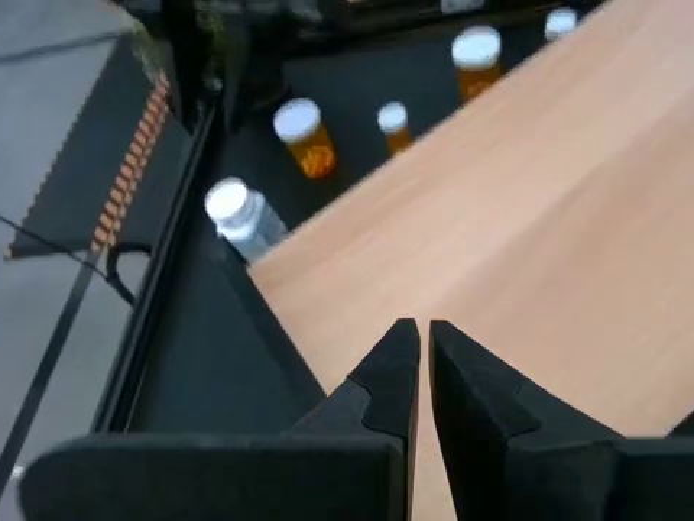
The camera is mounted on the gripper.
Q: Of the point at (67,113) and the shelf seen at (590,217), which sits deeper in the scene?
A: As for the point at (67,113) and the shelf seen at (590,217), the farther away is the point at (67,113).
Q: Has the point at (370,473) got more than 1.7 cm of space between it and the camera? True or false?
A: True
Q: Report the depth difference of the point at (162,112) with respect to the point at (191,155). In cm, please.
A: The difference in camera distance, the point at (162,112) minus the point at (191,155), is 155.5 cm.
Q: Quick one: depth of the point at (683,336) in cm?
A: In this image, the depth of the point at (683,336) is roughly 18.4 cm.
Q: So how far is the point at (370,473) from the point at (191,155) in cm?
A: The distance from the point at (370,473) to the point at (191,155) is 56.3 cm.
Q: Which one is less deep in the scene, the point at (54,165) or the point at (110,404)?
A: Looking at the point at (54,165) and the point at (110,404), the camera sits closer to the point at (110,404).
